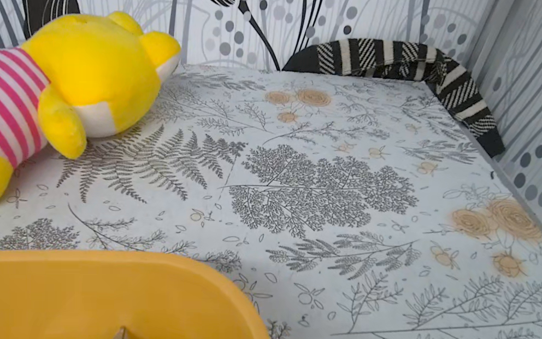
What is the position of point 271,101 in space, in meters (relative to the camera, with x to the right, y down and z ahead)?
(-0.001, -0.065, 0.397)

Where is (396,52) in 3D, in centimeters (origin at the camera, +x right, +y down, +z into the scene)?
(14.4, -12.5, 44.8)

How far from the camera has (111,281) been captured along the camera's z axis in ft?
0.478

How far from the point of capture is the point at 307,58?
0.460m

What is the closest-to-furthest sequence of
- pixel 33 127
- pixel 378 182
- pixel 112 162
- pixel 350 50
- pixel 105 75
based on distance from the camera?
pixel 33 127
pixel 105 75
pixel 112 162
pixel 378 182
pixel 350 50

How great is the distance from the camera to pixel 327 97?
42.0 centimetres

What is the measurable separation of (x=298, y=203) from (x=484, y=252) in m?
0.135

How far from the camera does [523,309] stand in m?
0.233

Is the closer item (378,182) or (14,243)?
(14,243)

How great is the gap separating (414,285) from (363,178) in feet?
0.333

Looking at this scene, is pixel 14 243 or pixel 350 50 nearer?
pixel 14 243

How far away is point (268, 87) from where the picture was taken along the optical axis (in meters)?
0.423

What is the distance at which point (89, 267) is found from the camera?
0.462ft

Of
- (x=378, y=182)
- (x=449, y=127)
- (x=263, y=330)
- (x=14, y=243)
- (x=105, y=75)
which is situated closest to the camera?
(x=263, y=330)

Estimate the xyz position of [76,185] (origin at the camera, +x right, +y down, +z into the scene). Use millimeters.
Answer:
(-145, 12, 264)

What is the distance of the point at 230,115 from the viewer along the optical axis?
0.367m

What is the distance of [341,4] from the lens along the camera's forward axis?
0.441 meters

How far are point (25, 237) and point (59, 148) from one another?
58 mm

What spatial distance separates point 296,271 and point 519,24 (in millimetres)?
371

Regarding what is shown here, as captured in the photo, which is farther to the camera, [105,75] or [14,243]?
[105,75]

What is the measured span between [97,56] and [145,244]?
5.34 inches

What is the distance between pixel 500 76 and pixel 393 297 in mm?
328

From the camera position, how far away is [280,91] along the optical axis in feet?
1.368
